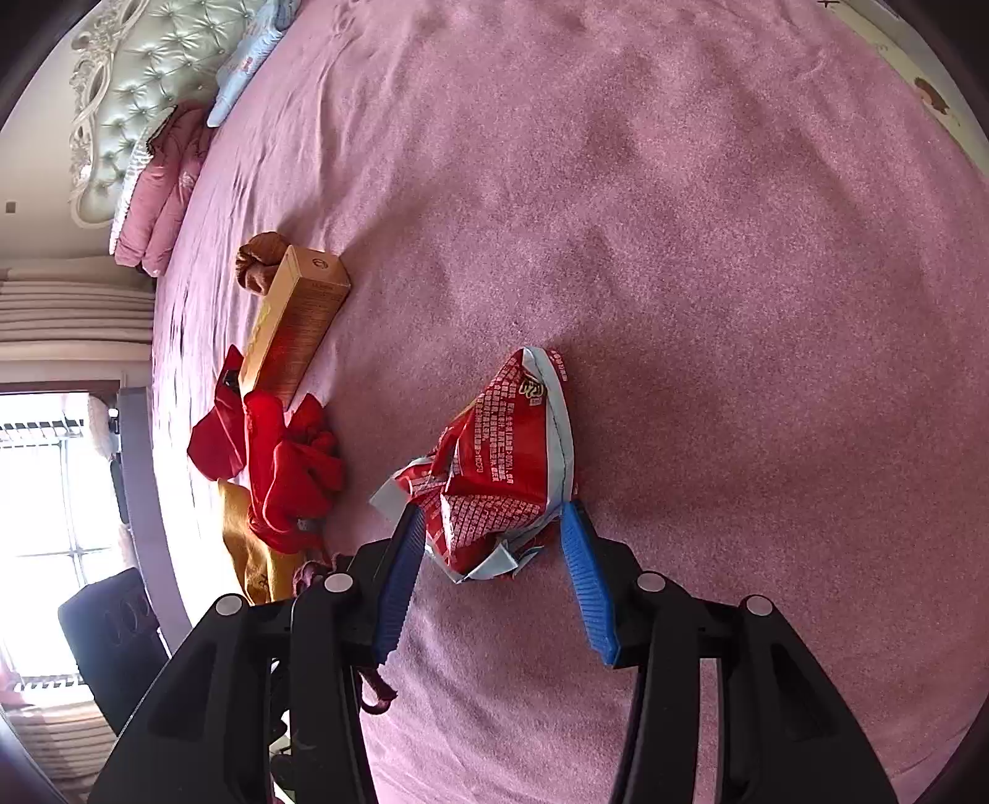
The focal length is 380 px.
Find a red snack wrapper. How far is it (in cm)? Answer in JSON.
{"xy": [496, 478], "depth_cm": 12.3}
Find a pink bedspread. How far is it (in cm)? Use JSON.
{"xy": [705, 199], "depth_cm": 10.2}
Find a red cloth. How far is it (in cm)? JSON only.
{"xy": [293, 470], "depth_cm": 18.1}
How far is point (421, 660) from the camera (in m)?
0.183
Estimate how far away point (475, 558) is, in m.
0.135
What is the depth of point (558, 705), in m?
0.134
